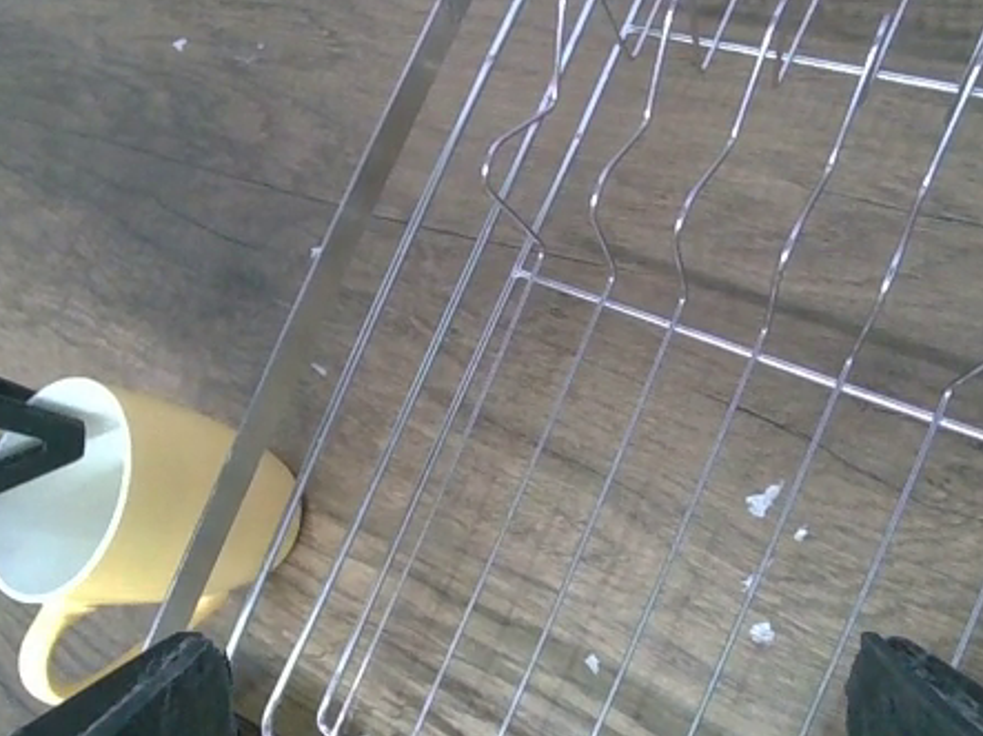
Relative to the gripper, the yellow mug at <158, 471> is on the left.
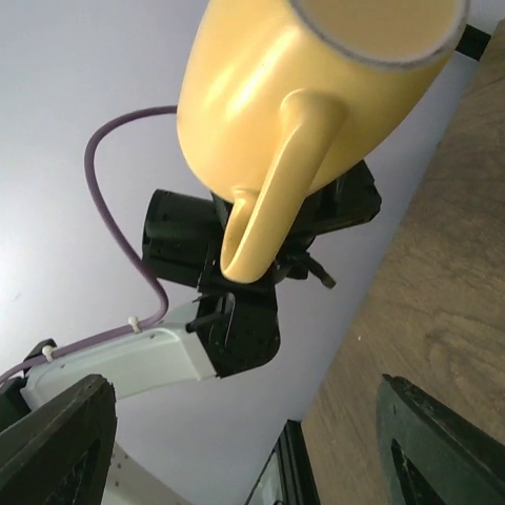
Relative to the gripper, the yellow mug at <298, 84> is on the right.
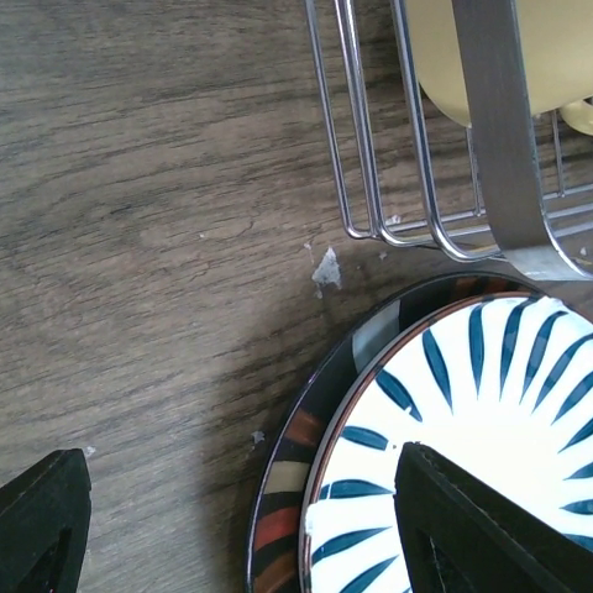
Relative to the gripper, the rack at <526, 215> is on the right.
